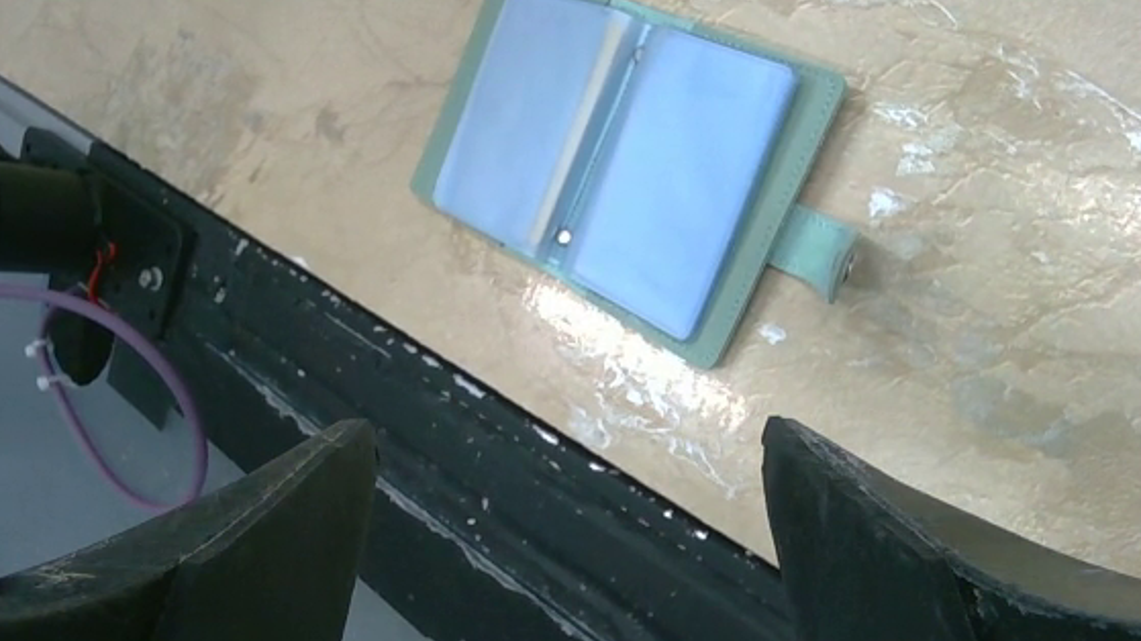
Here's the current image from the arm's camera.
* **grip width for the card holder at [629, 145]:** 10 centimetres
